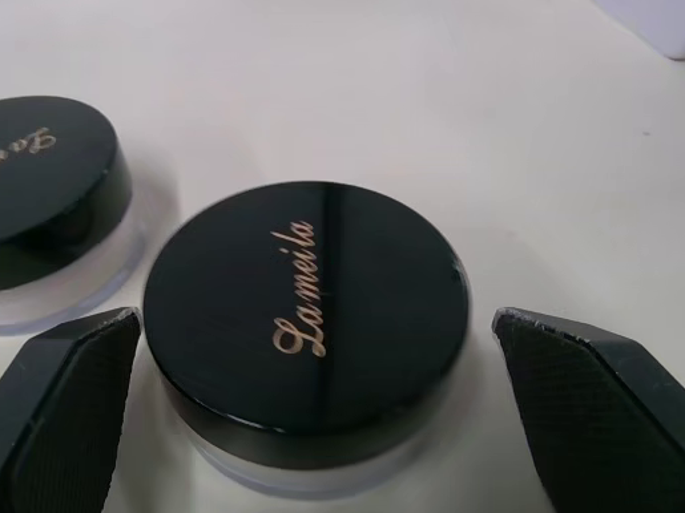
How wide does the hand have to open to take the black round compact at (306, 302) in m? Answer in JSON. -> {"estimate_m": 0.048}
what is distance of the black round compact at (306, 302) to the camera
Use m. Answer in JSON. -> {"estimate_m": 0.080}
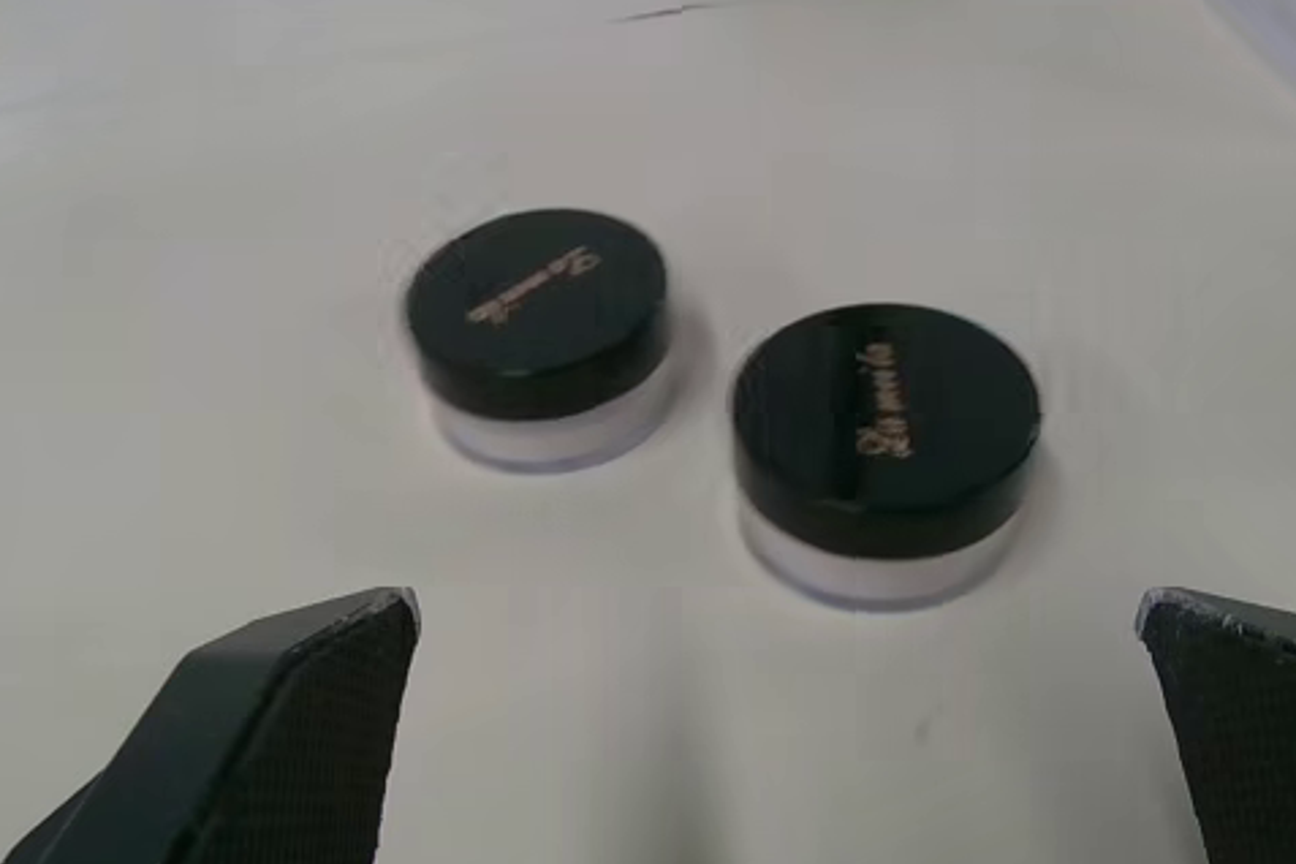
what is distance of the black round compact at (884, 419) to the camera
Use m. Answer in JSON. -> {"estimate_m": 0.175}
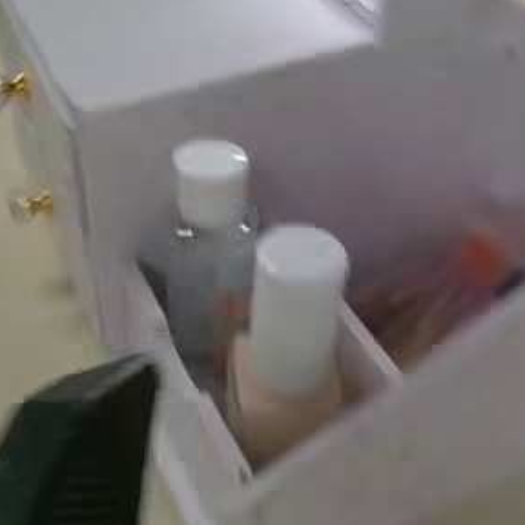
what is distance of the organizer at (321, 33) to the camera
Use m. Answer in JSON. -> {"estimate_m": 0.263}
